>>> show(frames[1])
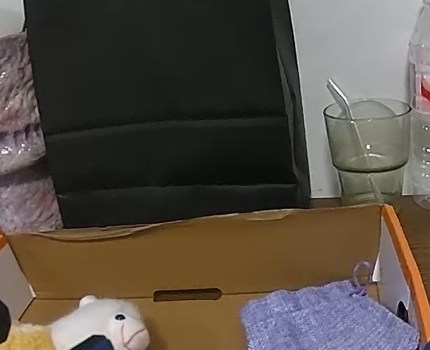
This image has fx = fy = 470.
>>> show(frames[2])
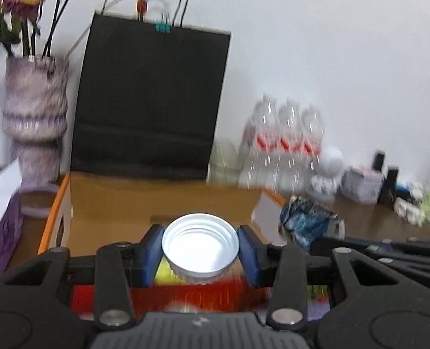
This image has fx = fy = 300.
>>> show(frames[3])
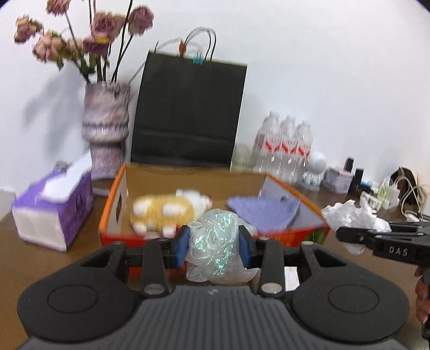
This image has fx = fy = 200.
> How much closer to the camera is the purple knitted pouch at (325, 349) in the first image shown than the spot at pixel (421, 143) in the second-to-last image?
0.585 meters
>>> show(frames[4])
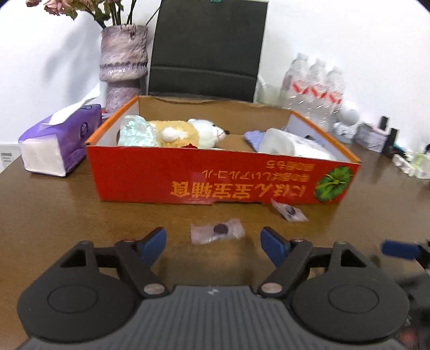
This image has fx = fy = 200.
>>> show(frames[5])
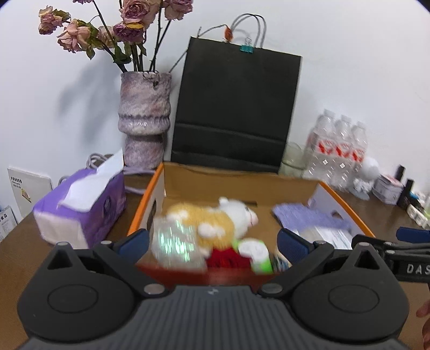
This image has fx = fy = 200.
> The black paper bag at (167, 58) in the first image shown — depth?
roughly 0.404 meters
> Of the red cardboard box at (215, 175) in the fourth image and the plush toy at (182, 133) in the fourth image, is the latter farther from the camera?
yes
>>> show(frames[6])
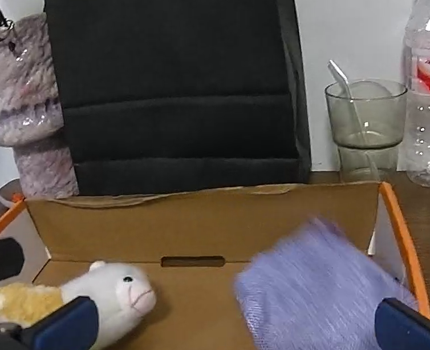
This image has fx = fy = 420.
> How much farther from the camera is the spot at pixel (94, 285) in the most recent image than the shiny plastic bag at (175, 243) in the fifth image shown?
0.084 meters
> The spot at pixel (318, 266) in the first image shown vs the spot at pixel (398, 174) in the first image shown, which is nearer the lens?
the spot at pixel (318, 266) in the first image shown
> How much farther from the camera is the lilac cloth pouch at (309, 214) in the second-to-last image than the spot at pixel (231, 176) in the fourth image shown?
0.156 meters
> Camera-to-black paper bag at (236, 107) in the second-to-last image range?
roughly 0.407 meters
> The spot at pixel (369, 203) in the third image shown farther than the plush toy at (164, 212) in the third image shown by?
roughly 0.322 meters
